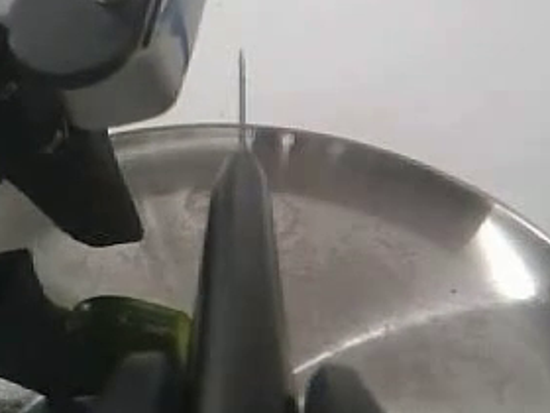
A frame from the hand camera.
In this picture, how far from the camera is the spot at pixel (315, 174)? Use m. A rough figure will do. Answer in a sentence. The spot at pixel (315, 174) lies at roughly 0.39 m from the camera.
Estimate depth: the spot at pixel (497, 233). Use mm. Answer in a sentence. In camera coordinates, the spot at pixel (497, 233) has a depth of 365 mm.
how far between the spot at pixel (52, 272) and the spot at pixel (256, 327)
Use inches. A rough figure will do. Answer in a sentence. Between the spot at pixel (52, 272) and the spot at pixel (256, 327), the distance is 9 in.
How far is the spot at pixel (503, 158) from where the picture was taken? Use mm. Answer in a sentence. From the lens, the spot at pixel (503, 158) is about 430 mm away.
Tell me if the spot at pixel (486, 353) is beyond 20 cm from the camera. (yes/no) yes
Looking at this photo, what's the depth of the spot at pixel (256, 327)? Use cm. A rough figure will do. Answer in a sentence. Measured from the camera, the spot at pixel (256, 327) is 12 cm away.
